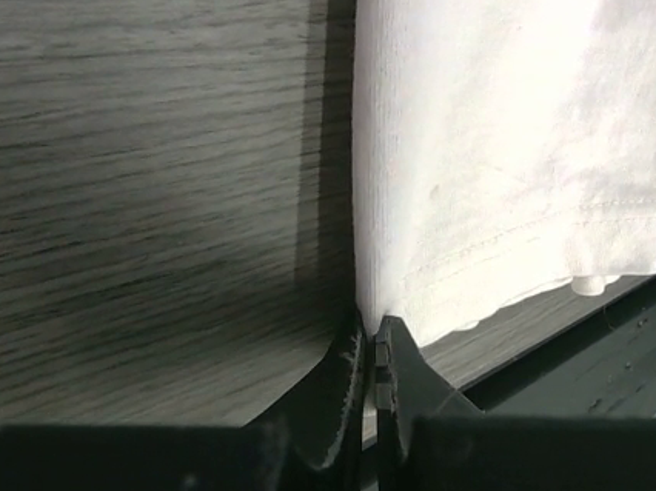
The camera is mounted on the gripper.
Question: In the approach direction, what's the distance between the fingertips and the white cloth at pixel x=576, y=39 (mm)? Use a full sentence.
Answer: The forward offset of the white cloth at pixel x=576, y=39 from the gripper's fingertips along the tool axis is 63 mm.

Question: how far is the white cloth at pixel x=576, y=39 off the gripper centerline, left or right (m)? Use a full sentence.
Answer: Seen from the wrist camera, the white cloth at pixel x=576, y=39 is offset from the fingertips by 0.054 m right.

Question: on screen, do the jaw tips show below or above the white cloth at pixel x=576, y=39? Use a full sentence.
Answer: The jaw tips appear below the white cloth at pixel x=576, y=39 in the picture.

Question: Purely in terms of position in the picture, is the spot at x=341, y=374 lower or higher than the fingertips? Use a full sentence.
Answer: In the picture, the spot at x=341, y=374 appears lower than the fingertips.

